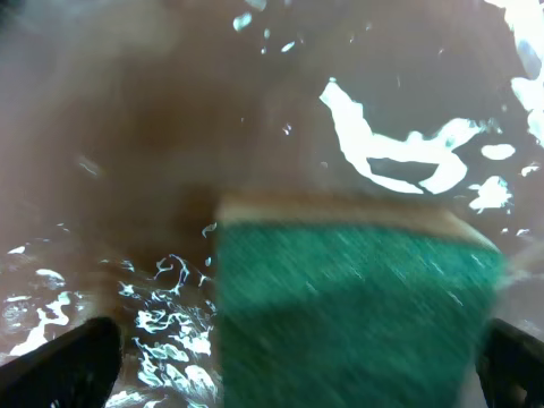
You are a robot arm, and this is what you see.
Range to the spot at pixel column 86, row 254?
Answer: 9 cm
Tell me how far into the scene the spot at pixel column 96, row 356 sits, measured from the camera.
Answer: 9 cm
depth of the spot at pixel column 48, row 392
Answer: 7 cm
What's the camera's distance to the spot at pixel column 440, row 125?
Answer: 9 cm
What's the camera depth reading for the spot at pixel column 507, row 73?
Answer: 9 cm
Quick one: depth of the spot at pixel column 272, row 75?
Answer: 9 cm
